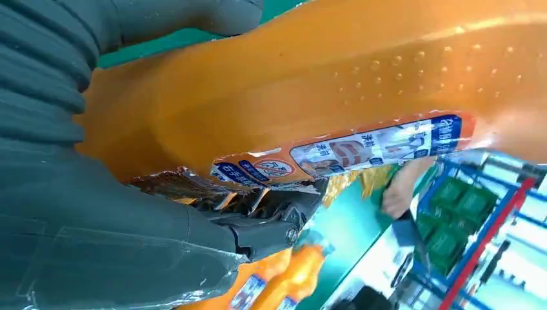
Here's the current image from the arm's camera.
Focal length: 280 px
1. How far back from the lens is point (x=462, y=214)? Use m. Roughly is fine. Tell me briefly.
Its depth is about 2.5 metres.
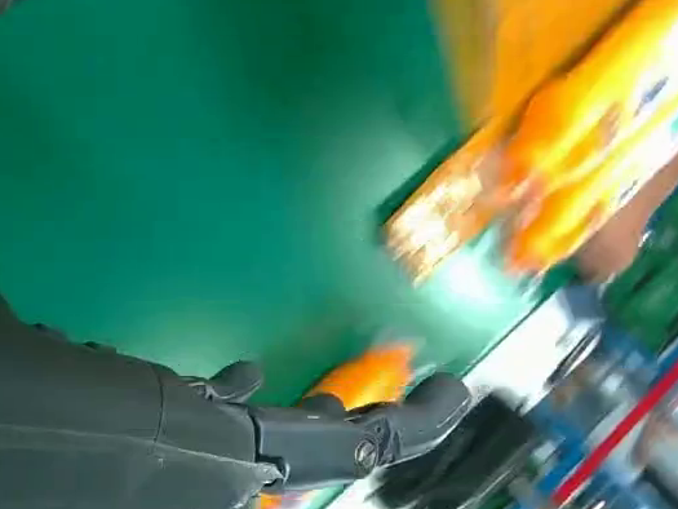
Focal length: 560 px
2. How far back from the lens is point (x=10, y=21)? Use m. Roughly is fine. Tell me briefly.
Its depth is about 0.2 metres.
